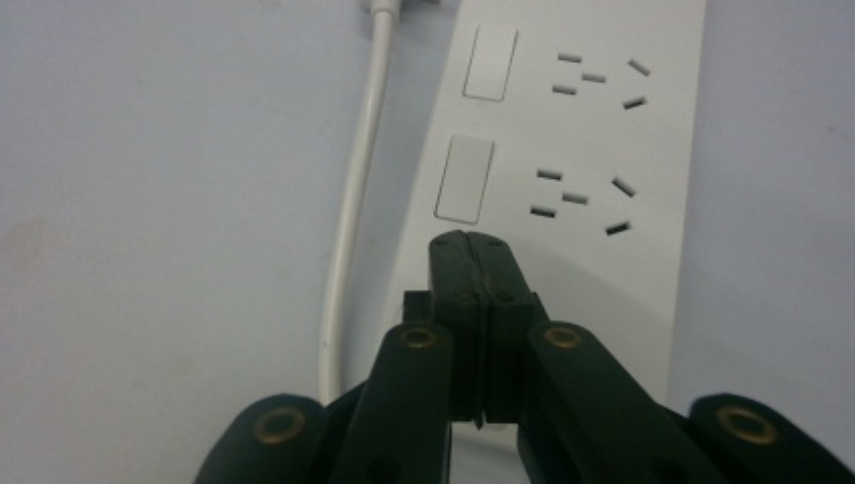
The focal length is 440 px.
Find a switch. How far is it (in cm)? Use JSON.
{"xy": [470, 150], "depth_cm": 14.2}
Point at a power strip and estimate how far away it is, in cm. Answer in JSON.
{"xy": [553, 168], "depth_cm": 13.9}
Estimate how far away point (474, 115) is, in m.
0.146
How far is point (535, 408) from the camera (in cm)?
7.0
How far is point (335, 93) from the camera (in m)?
0.182
